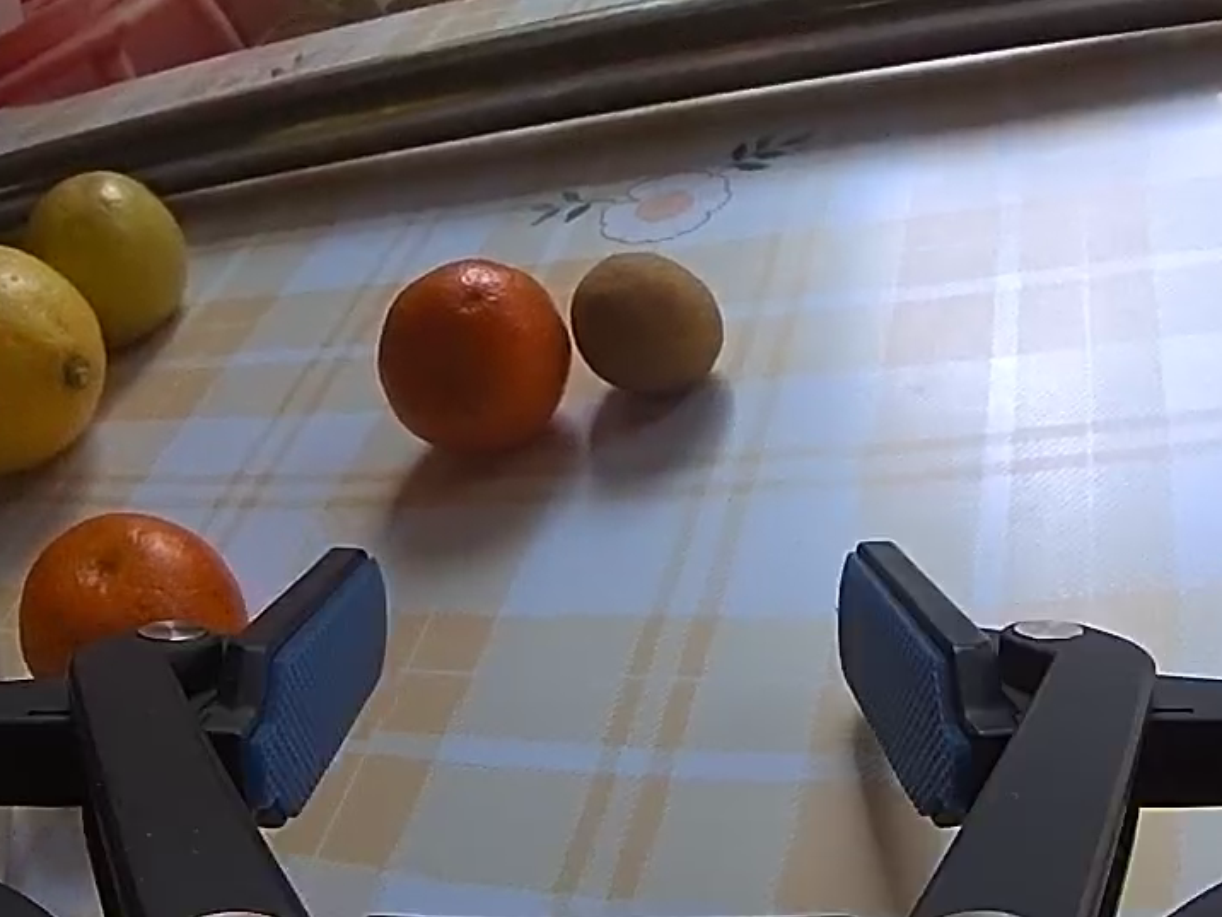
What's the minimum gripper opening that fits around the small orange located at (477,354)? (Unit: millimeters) It measures about 36 millimeters.
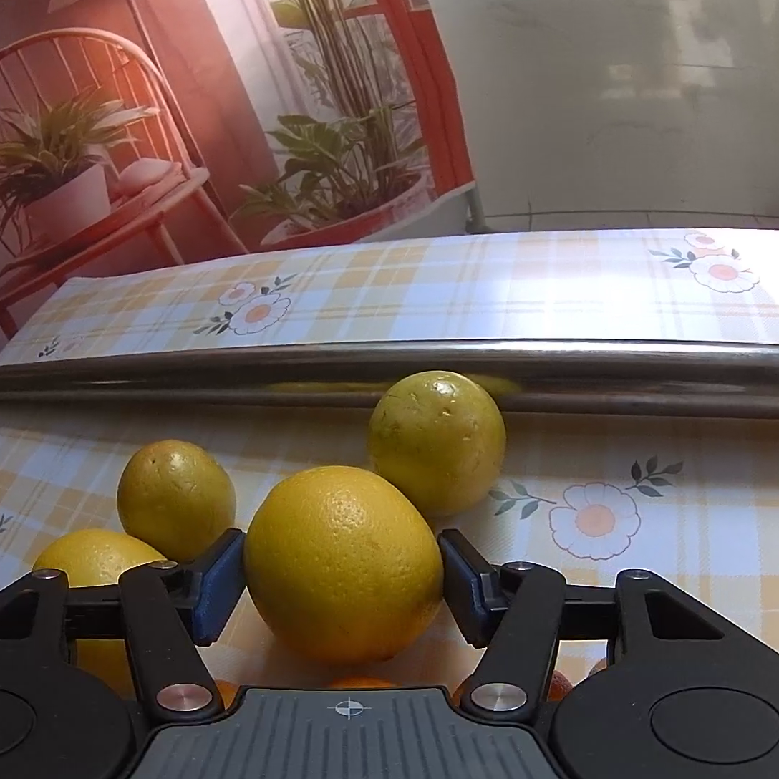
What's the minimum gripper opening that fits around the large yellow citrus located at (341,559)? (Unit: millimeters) It measures about 44 millimeters.
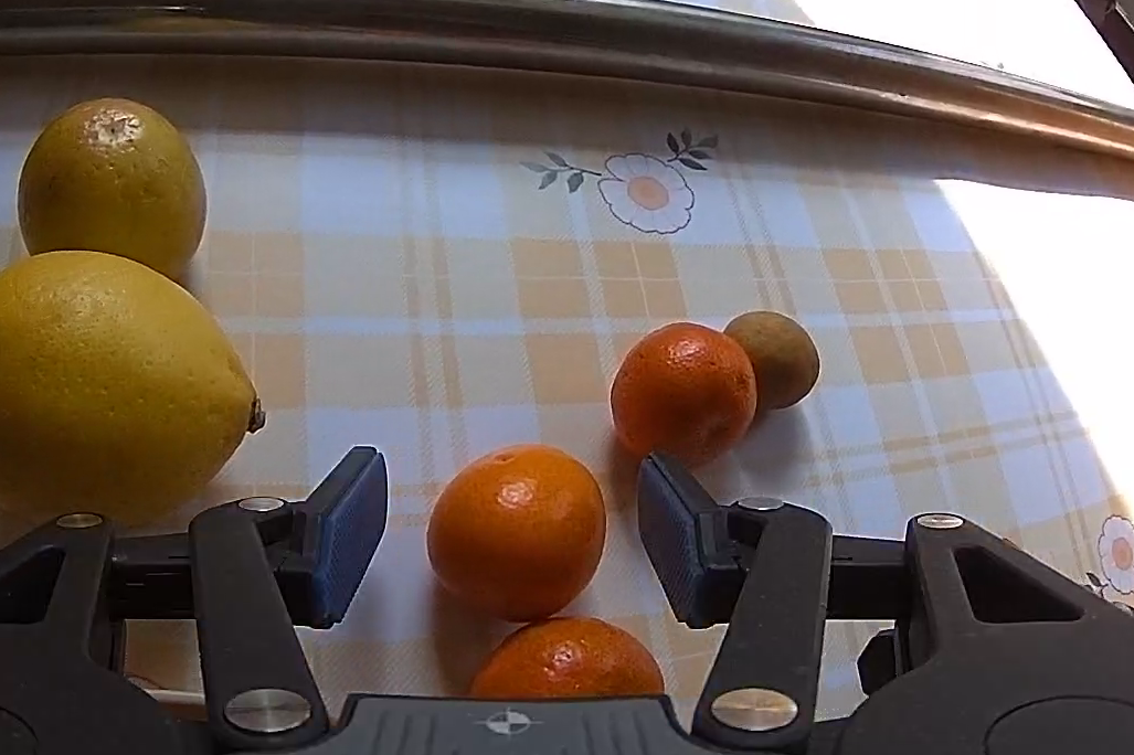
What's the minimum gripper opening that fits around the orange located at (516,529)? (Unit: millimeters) It measures about 35 millimeters.
